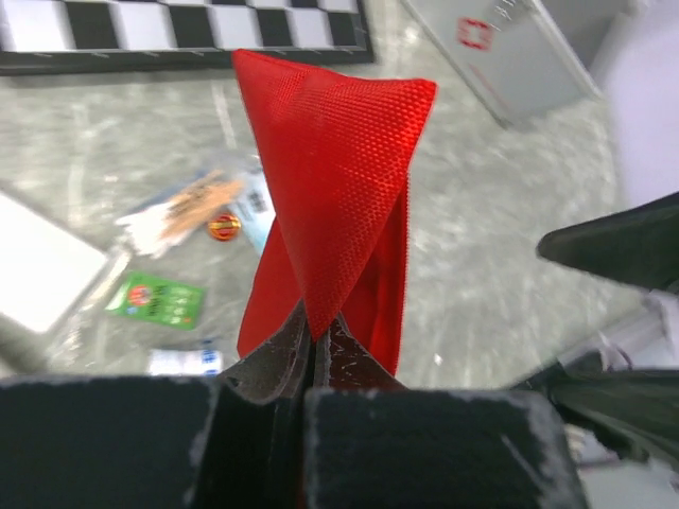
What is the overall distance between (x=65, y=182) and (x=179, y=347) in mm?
154

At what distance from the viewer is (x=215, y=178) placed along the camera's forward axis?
35.7cm

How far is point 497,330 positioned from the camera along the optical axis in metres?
0.510

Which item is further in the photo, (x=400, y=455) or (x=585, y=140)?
(x=585, y=140)

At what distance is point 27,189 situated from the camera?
298mm

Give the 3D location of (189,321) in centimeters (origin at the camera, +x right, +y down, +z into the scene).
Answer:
(-11.9, 5.2, 33.2)

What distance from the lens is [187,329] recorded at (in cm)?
34.5

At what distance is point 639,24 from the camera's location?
61.4cm

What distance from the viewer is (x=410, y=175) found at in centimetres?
45.5

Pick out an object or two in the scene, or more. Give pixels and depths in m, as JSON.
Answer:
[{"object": "red pouch", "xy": [329, 180], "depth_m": 0.102}]

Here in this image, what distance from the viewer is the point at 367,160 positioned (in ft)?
0.310

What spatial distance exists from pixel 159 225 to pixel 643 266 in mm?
316

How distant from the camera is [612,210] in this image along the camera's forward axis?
631 millimetres

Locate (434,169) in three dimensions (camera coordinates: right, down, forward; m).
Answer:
(0.109, -0.100, 0.471)

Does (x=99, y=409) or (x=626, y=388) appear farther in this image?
(x=626, y=388)

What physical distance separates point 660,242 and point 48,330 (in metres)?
0.363

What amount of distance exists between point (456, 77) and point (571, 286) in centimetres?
32.8

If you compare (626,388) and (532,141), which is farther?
(532,141)
